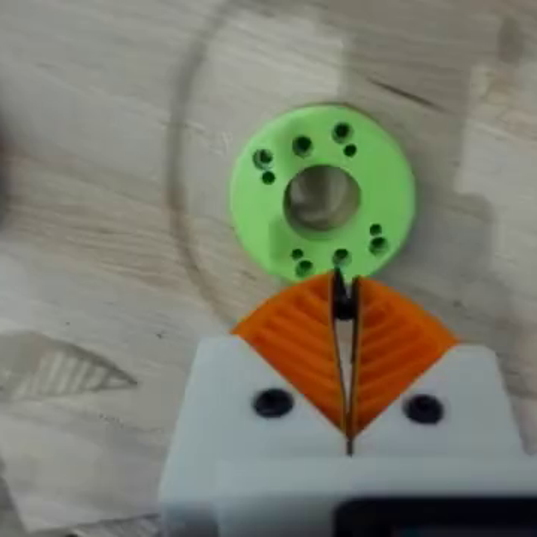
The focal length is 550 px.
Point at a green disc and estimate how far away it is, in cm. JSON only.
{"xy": [325, 136], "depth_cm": 24.6}
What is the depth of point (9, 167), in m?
0.269
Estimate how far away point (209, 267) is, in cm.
28.9
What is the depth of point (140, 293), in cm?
29.4
